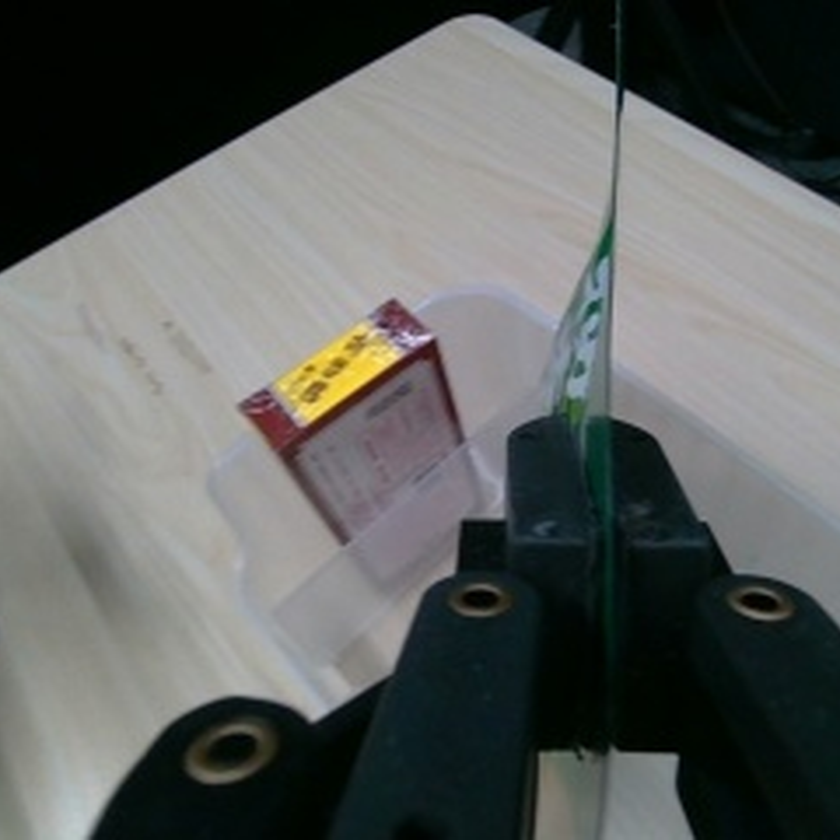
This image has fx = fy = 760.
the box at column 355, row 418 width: 5.5 centimetres
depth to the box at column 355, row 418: 22.8 centimetres
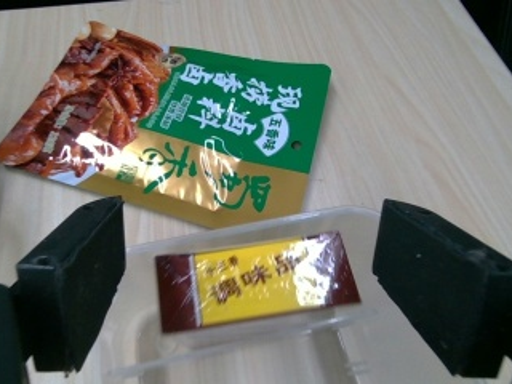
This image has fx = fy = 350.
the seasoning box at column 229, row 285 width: 2.1 centimetres
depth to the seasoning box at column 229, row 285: 10.2 centimetres
